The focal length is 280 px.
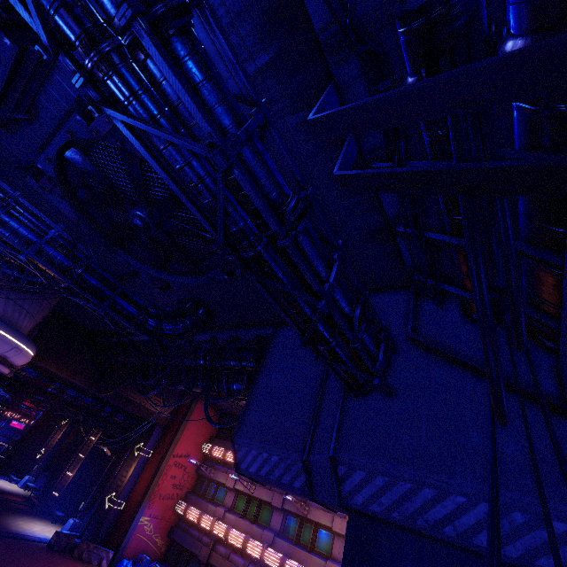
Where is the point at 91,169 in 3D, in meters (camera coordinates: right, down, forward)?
(-4.70, -2.79, 6.95)

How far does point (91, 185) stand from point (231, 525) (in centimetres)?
2527

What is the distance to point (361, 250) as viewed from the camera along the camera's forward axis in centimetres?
751

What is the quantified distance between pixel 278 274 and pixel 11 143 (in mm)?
10226

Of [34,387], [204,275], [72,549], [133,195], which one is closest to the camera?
[133,195]

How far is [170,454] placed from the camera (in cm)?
2462

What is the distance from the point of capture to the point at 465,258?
527cm

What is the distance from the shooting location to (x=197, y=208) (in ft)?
12.3

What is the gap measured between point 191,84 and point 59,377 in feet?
92.2

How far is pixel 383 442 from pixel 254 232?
16.2ft

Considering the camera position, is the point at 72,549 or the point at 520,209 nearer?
the point at 520,209

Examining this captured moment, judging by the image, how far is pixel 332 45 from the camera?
398 cm

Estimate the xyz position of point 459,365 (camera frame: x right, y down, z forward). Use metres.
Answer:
(3.70, 1.72, 5.96)

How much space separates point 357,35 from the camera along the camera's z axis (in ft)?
11.8

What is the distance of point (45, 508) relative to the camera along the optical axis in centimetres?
2588

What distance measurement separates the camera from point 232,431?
28266 millimetres

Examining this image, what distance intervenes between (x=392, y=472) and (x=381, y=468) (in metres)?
0.20

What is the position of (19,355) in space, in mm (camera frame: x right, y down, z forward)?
(-12950, 3536, 13883)

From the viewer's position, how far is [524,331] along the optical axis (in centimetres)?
342

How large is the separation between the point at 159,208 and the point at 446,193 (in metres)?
6.59

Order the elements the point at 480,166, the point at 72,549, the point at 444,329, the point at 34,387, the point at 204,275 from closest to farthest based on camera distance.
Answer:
the point at 480,166 < the point at 444,329 < the point at 204,275 < the point at 72,549 < the point at 34,387

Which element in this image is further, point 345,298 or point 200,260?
point 200,260

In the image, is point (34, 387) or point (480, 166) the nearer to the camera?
point (480, 166)
